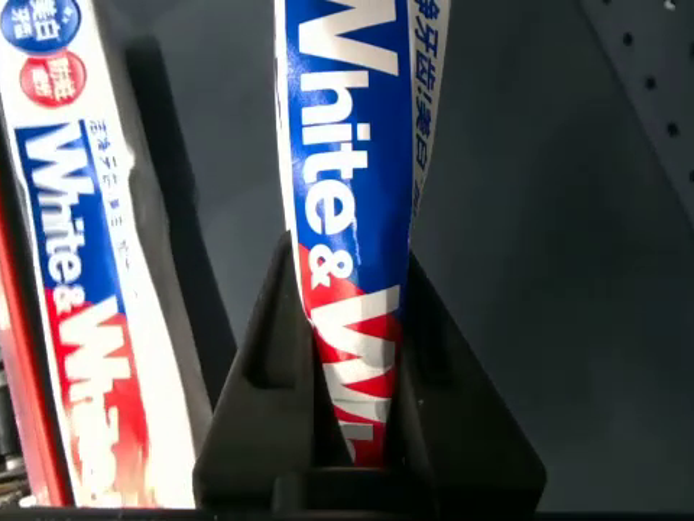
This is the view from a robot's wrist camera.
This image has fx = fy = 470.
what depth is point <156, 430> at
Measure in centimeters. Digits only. 14.1
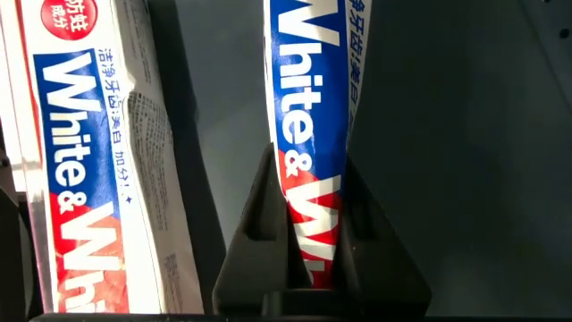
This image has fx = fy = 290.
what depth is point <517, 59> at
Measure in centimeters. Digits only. 18.7
